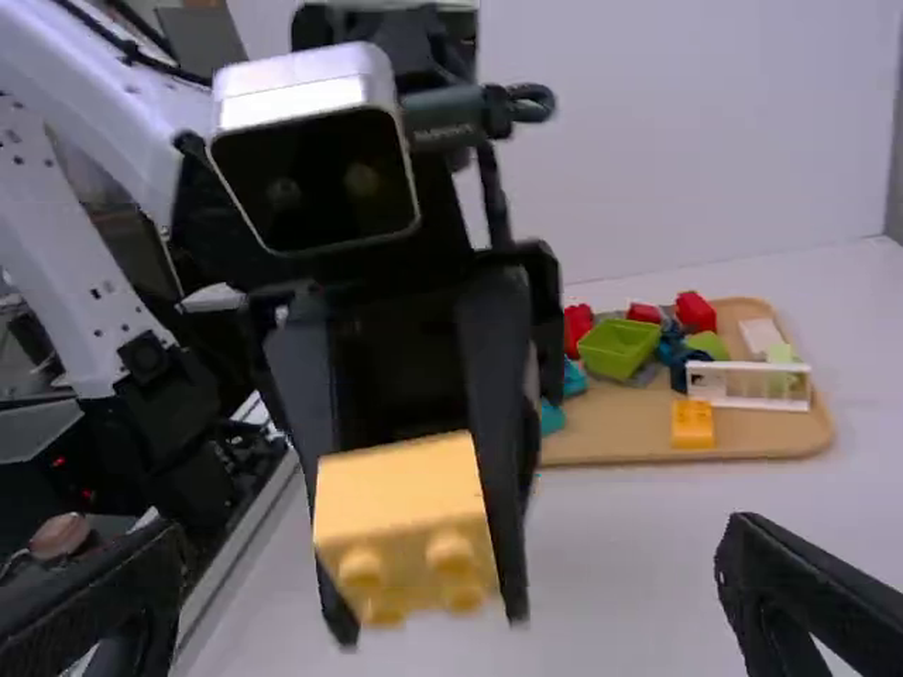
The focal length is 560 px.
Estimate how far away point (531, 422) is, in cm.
16.1
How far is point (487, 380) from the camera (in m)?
0.14
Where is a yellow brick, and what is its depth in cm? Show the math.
Pixel: (692, 425)
Edges: (672, 425), (714, 425)
Size in the image = 714 - 672 = 42 px
Real size ~ 3.3 cm
Depth = focal length * real size / size in the image = 560 * 3.3 / 42 = 44.0 cm
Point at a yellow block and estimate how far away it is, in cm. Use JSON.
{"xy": [405, 529], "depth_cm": 9.7}
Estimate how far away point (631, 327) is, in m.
0.58
